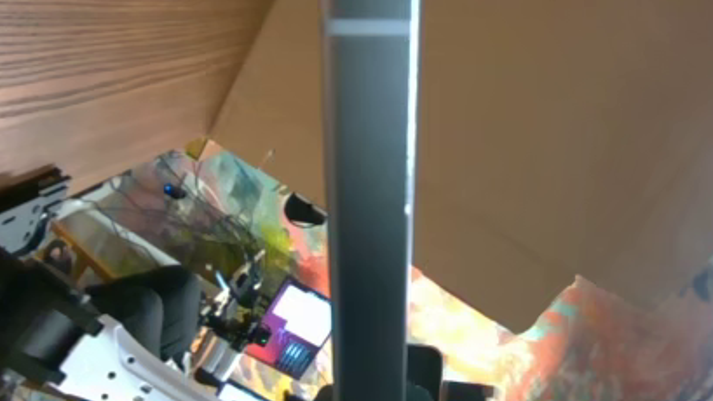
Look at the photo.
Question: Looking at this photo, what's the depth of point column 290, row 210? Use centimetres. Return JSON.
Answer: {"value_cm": 147.8}

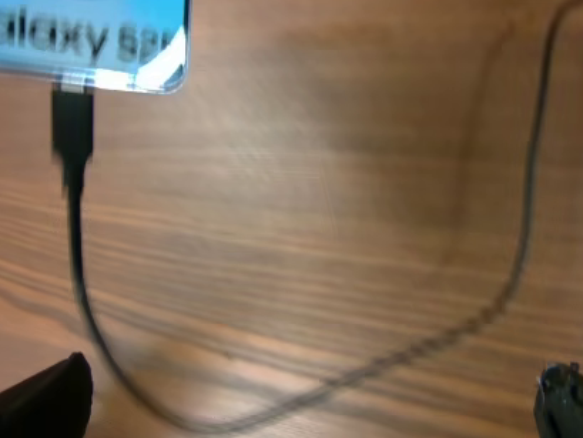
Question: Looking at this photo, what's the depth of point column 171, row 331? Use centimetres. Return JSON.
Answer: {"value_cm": 38.6}

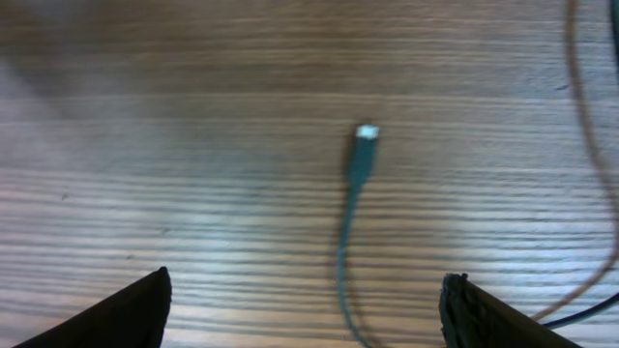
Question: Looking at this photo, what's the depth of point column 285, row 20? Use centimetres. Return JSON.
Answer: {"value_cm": 14.4}

